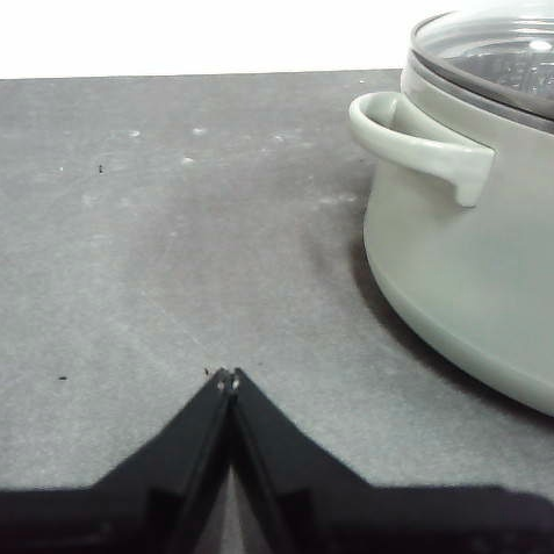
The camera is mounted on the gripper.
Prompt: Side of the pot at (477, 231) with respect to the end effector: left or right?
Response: right

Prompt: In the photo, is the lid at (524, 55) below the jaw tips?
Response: nope

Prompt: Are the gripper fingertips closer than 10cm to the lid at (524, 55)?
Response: nope

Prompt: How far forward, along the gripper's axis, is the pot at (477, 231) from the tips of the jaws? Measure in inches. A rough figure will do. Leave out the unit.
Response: 4

